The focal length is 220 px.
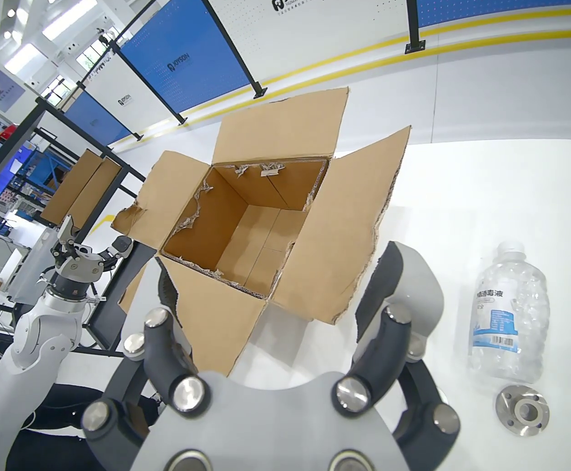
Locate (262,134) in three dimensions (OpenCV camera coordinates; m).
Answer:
(-0.047, -0.196, 0.435)

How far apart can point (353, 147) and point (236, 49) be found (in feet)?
5.091

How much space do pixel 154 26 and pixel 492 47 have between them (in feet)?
8.813

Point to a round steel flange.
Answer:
(521, 410)

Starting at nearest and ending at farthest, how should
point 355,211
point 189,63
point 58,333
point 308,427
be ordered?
point 308,427
point 355,211
point 58,333
point 189,63

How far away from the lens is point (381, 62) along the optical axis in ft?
5.529

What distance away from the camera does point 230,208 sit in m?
0.581

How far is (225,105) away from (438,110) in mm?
2130

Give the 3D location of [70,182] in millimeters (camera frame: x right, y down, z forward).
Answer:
(-772, -186, 745)

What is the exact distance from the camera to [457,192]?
38.6 cm

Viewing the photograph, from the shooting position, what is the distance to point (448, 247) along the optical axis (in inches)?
13.94

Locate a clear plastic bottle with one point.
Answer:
(508, 313)

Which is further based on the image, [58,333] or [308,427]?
[58,333]

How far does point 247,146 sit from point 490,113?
4.547 ft

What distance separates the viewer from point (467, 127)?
3.638ft

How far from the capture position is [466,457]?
0.238m

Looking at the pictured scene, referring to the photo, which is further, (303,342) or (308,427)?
(303,342)

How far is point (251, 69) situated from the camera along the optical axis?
214.1 cm

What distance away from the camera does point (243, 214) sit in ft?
2.036
